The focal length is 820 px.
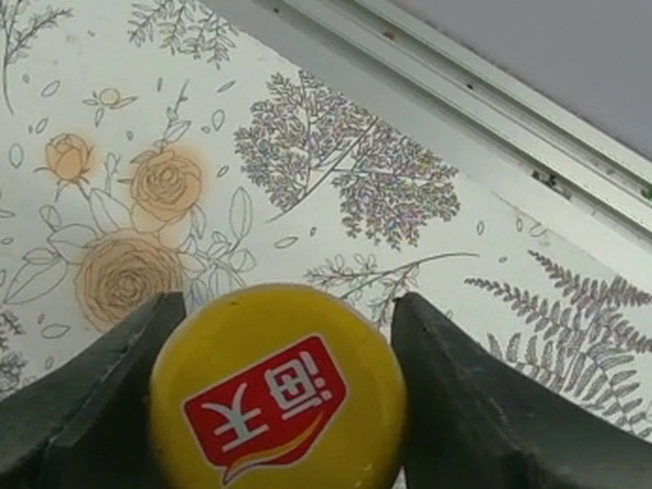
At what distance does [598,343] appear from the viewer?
0.308 meters

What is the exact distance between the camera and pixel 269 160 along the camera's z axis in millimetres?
317

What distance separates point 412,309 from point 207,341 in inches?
1.45

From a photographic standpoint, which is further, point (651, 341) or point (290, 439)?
point (651, 341)

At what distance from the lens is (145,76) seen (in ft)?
1.056

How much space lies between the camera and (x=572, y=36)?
0.350 meters

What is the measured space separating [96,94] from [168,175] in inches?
1.79

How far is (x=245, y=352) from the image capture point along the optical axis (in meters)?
0.114

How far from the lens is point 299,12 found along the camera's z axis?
1.201 ft

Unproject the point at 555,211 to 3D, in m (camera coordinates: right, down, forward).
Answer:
(0.092, -0.014, 0.333)

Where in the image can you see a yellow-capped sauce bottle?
(279,414)

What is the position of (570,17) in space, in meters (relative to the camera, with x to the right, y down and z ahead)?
(0.102, -0.095, 0.342)

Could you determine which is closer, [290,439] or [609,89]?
[290,439]

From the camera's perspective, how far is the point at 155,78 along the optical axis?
12.70 inches

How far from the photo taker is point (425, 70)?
1.192 ft

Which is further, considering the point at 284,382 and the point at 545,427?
the point at 284,382

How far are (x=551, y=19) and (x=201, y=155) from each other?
16.1cm

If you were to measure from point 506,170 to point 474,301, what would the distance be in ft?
0.211

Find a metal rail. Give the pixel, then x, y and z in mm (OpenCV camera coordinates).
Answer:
[465, 98], at (61, -65, 361)
